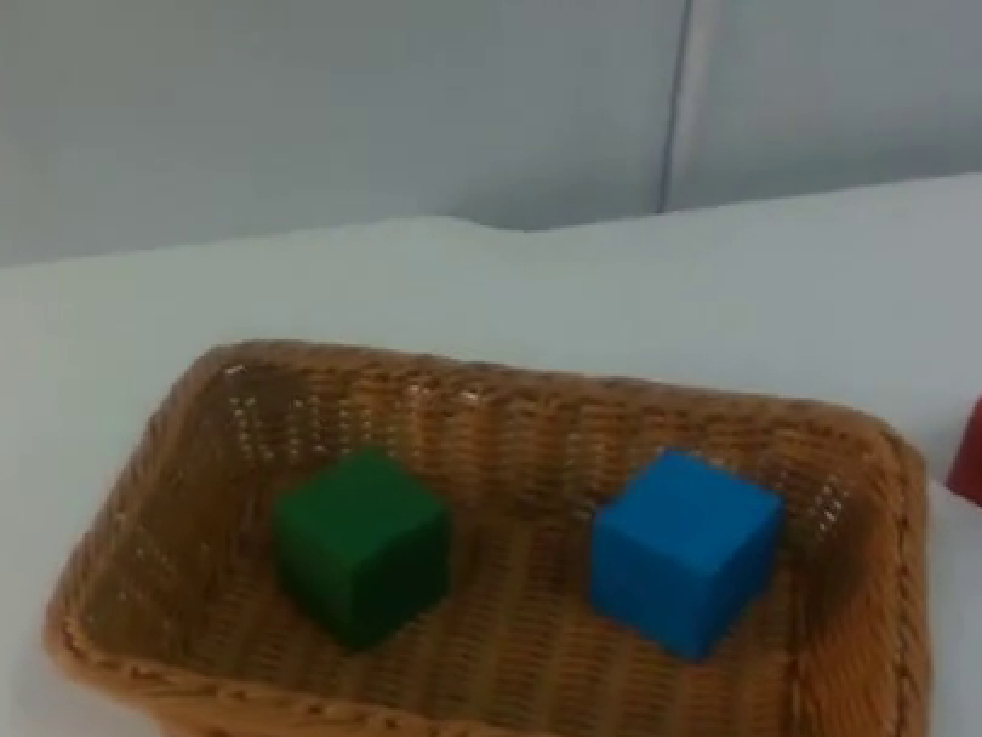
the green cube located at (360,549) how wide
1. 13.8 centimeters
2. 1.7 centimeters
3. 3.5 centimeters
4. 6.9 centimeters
4.
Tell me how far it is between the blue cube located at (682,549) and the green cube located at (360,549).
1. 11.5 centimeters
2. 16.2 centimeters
1.
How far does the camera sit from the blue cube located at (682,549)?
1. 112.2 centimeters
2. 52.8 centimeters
2.
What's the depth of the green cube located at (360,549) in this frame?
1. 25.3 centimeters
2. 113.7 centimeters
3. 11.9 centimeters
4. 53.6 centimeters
4.
